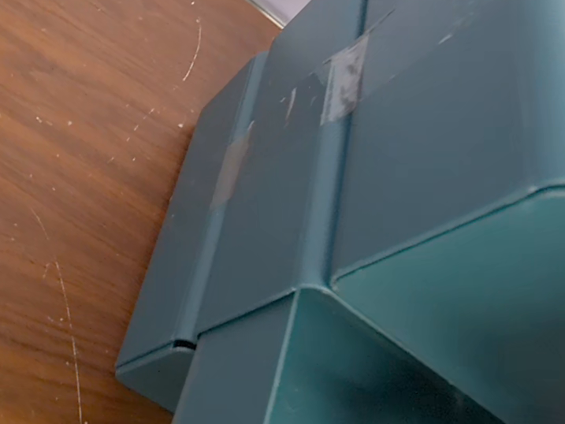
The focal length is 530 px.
**Are the camera and the surface at (107, 414) separated by more than 30 inches? Yes or no?**
no

**Are the camera and the surface at (173, 78) separated by more than 9.2 inches? Yes or no?**
yes

**Are the camera and the surface at (222, 215) separated by more than 16 inches? Yes or no?**
no

**Are the camera and the surface at (361, 105) separated by more than 6 inches? Yes or no?**
yes

**Are the camera and the surface at (22, 131) separated by more than 20 inches? Yes or no?**
no

